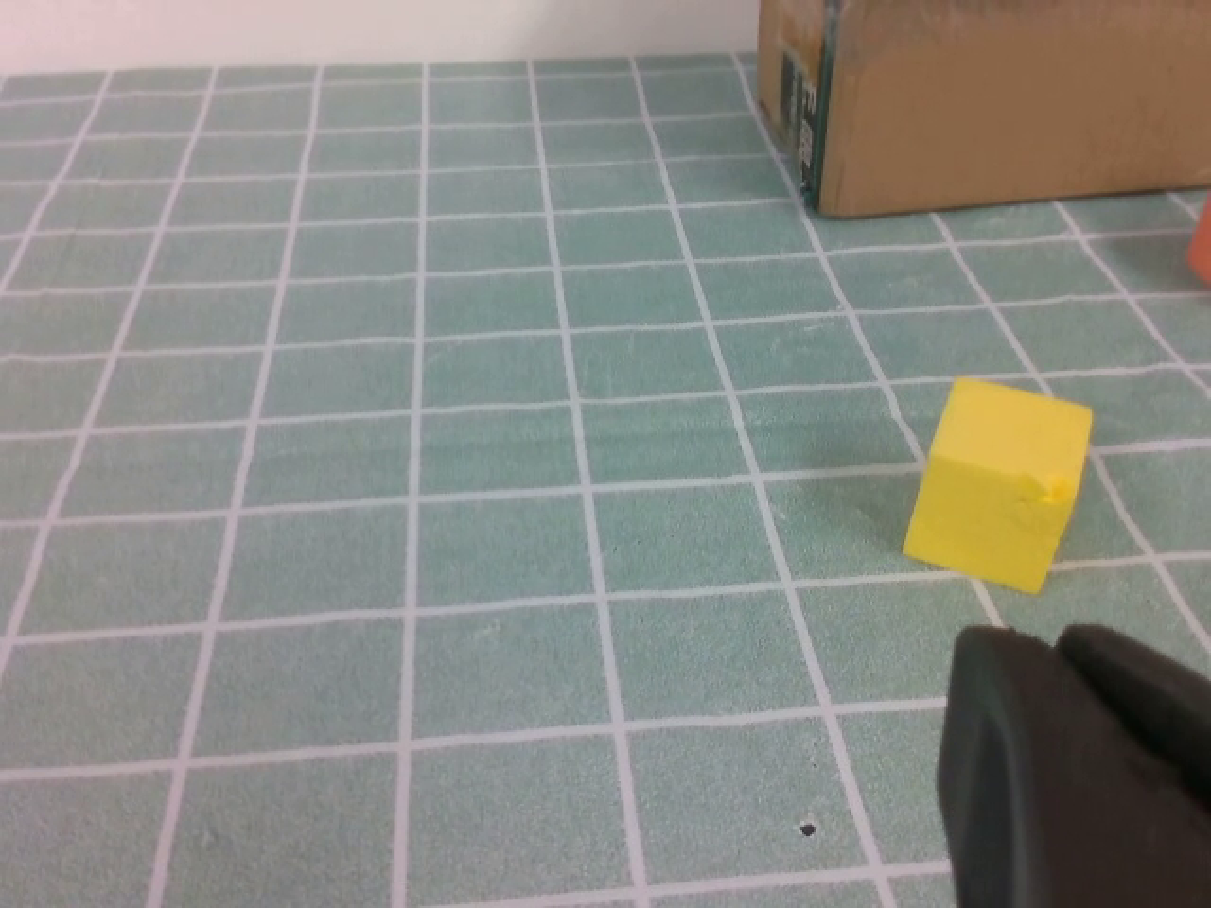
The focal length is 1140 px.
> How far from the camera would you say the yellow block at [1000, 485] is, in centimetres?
27.7
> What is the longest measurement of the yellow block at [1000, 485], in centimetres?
4.9
